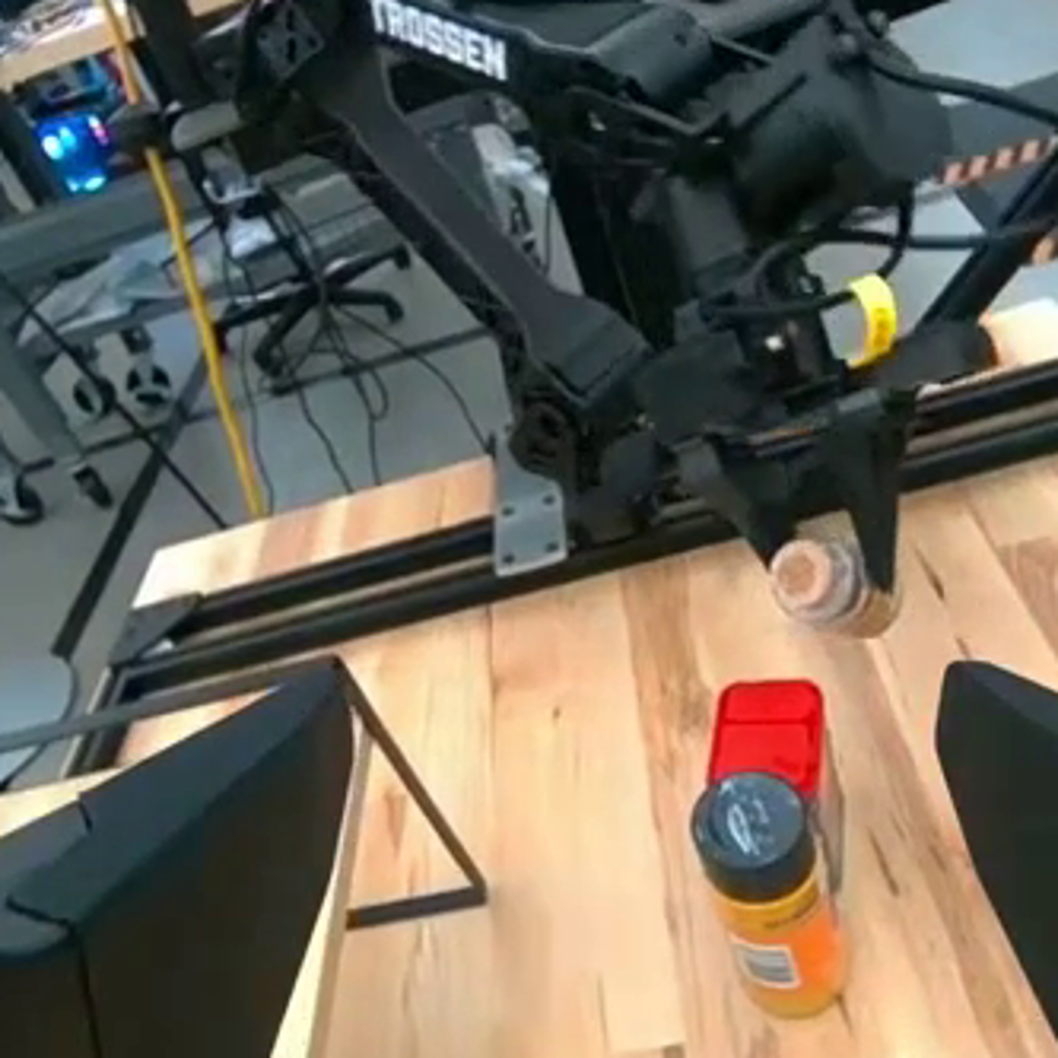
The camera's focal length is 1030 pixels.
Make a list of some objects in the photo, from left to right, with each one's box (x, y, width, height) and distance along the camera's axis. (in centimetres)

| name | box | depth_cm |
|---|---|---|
| black office chair | [226, 184, 187, 210] | 298.9 |
| orange spice bottle | [693, 772, 152, 245] | 37.8 |
| red container | [709, 680, 117, 124] | 45.4 |

